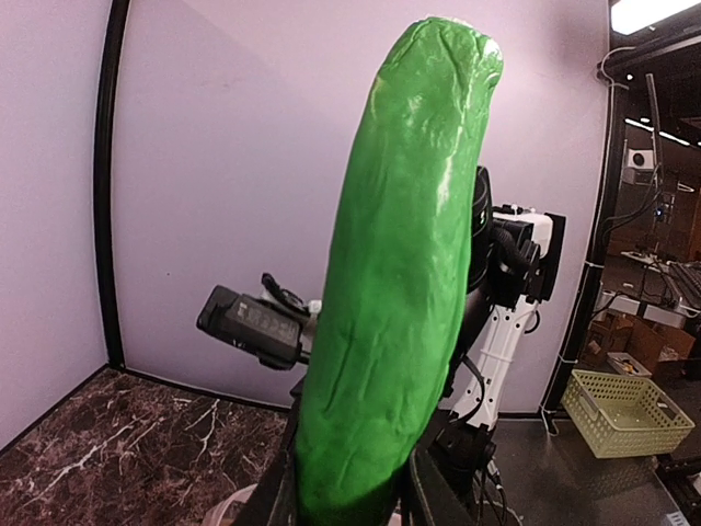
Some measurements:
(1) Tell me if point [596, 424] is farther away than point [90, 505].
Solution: yes
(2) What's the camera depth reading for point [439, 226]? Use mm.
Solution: approximately 79 mm
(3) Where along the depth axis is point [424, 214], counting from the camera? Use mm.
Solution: approximately 79 mm
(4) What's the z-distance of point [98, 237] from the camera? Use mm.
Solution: approximately 713 mm
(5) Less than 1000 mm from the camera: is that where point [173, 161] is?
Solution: yes
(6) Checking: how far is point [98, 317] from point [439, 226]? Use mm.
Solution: approximately 895 mm
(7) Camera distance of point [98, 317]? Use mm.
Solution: approximately 742 mm
